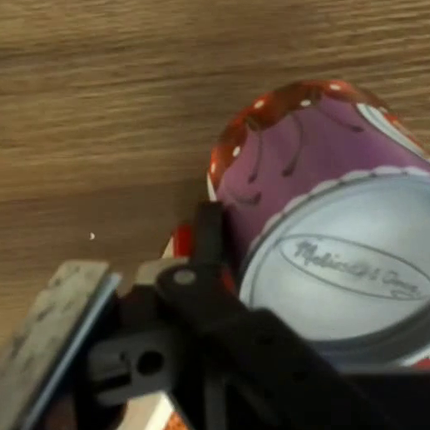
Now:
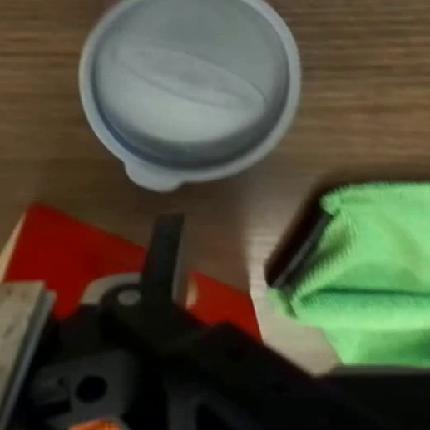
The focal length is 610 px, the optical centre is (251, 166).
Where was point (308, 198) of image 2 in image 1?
out of view
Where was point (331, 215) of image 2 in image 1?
out of view
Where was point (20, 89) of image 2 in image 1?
[163, 113]
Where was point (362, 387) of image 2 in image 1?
on the gripper
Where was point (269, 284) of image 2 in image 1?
hidden
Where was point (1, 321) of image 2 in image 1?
on the gripper
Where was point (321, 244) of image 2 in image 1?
out of view
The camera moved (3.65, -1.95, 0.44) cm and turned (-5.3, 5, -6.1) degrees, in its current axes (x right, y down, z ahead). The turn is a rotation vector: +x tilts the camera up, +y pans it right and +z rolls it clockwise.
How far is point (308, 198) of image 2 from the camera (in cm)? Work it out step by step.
Match in image 1: out of view, so can't triangulate
Estimated depth: about 27.6 cm
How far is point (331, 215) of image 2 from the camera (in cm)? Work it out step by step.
Match in image 1: out of view, so can't triangulate
Estimated depth: about 27.7 cm
